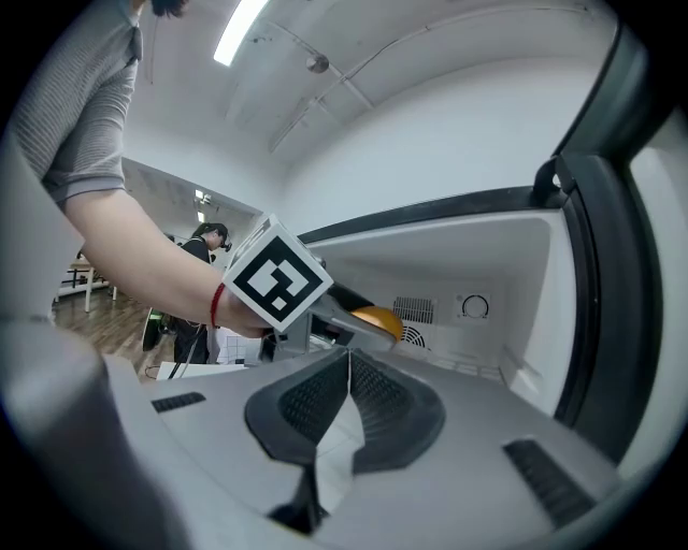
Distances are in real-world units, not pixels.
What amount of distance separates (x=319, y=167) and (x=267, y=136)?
129.1 centimetres

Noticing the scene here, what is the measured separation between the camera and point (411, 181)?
3.059 ft

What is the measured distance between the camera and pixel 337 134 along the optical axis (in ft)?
5.617

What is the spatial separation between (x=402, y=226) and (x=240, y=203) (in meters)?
2.512

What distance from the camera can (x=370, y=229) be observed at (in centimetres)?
17.4

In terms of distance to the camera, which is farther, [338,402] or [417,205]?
[417,205]

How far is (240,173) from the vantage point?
189.3 cm

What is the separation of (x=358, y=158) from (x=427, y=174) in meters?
0.737

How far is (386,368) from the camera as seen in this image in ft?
0.251

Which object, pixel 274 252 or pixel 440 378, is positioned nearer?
pixel 440 378

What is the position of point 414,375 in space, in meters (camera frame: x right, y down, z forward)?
(0.033, 0.052, 0.068)

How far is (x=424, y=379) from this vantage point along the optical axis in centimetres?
6.3

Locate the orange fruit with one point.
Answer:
(376,321)

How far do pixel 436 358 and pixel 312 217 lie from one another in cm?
157.6

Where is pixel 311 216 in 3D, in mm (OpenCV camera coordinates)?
(-365, -535, 1593)

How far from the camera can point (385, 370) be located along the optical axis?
7.6 cm

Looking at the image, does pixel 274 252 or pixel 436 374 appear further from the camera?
pixel 274 252

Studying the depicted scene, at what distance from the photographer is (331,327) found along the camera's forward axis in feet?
0.514
